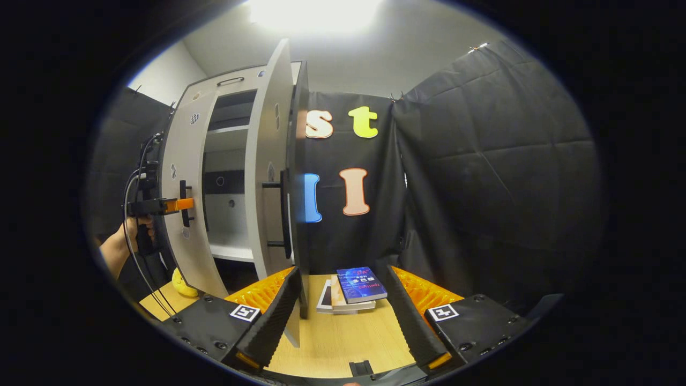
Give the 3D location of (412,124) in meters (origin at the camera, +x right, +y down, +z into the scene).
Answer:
(0.397, -0.475, 0.865)

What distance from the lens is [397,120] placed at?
1.01 meters

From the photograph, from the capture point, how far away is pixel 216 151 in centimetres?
63.3

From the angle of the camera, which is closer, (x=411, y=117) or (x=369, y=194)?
(x=411, y=117)

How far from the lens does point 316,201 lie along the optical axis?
3.345 ft

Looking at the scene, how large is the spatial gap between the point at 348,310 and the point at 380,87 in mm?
1616

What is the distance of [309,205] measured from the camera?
97.8cm

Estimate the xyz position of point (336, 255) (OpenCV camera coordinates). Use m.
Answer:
(-0.045, 0.425, 1.047)

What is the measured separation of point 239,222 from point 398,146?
1054mm

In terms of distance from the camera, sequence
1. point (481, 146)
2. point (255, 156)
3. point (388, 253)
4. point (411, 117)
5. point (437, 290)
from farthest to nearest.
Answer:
1. point (388, 253)
2. point (411, 117)
3. point (481, 146)
4. point (255, 156)
5. point (437, 290)

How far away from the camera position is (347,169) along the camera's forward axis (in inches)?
41.48

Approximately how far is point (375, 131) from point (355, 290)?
3.489 ft

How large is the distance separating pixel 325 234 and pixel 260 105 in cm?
93.8

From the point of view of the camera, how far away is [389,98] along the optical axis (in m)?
1.08

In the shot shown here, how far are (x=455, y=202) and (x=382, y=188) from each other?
513 mm

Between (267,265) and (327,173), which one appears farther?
(327,173)

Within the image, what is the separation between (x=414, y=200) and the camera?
954 mm

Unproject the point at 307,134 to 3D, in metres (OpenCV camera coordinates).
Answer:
(-0.227, -0.444, 1.010)

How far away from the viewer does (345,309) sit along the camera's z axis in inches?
21.67

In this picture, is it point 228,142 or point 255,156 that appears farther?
point 228,142

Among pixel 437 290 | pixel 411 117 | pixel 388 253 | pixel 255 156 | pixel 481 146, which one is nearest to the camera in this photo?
pixel 437 290

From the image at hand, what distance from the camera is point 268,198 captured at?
0.25 meters

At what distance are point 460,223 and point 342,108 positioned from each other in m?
1.07
